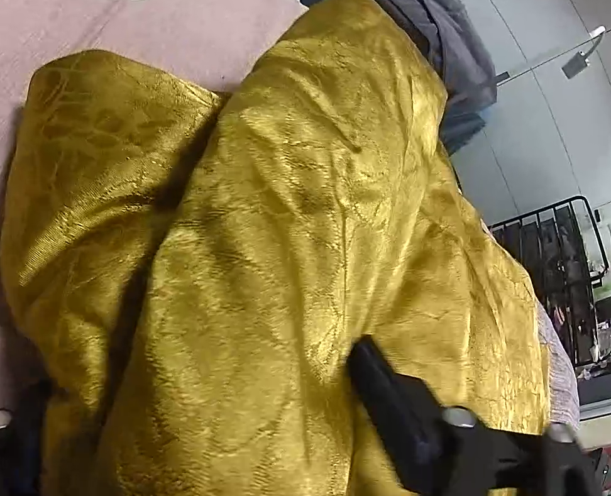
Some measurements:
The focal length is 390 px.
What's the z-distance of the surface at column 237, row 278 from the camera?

Depth: 8.0 cm.

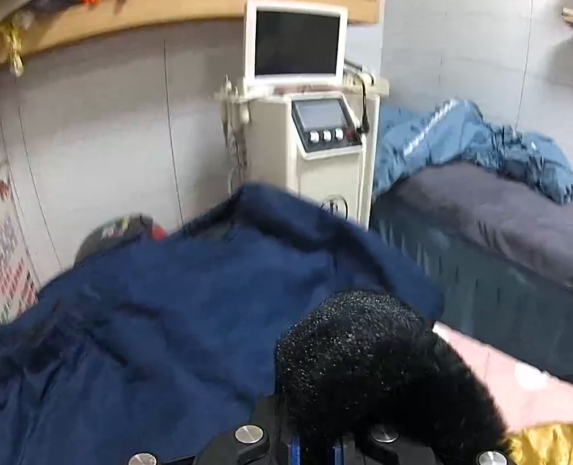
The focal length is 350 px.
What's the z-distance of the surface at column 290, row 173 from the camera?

Depth: 96.0 cm.

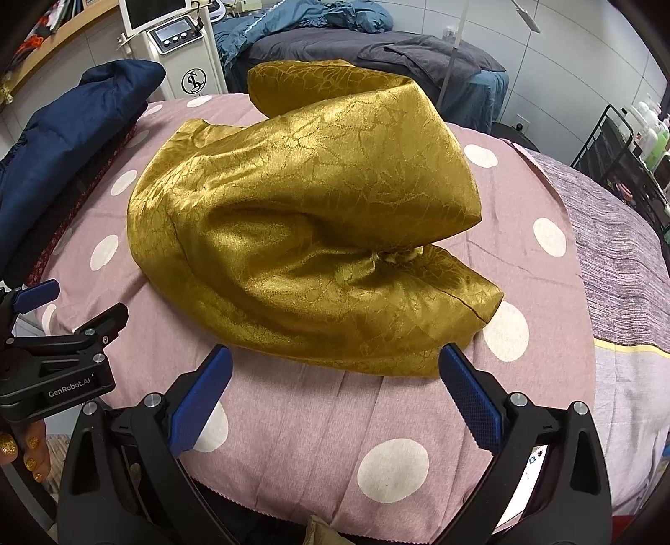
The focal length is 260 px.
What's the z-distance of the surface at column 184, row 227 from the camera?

Depth: 13.4 cm.

